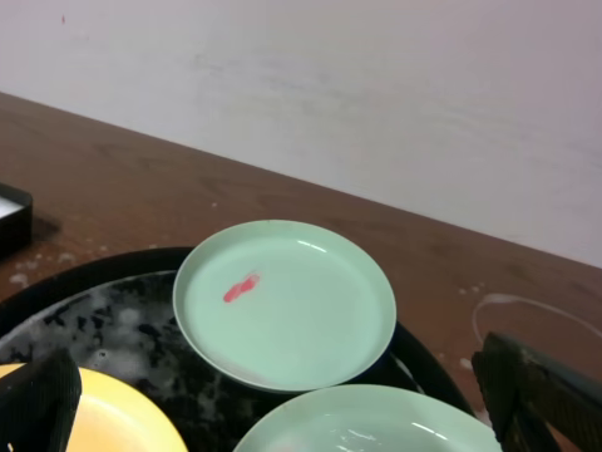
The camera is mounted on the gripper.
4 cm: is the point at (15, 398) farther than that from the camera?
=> Yes
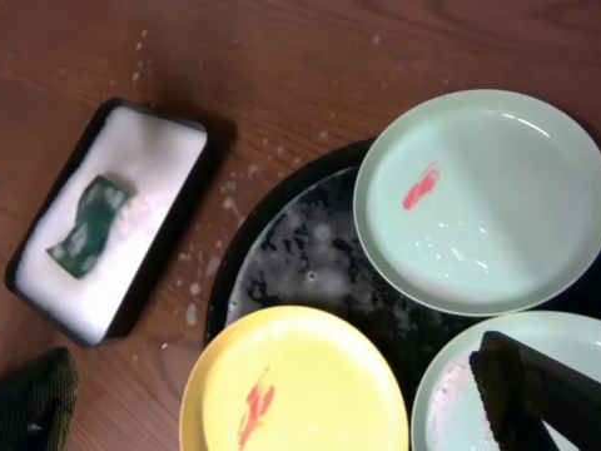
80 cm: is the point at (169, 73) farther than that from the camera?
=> No
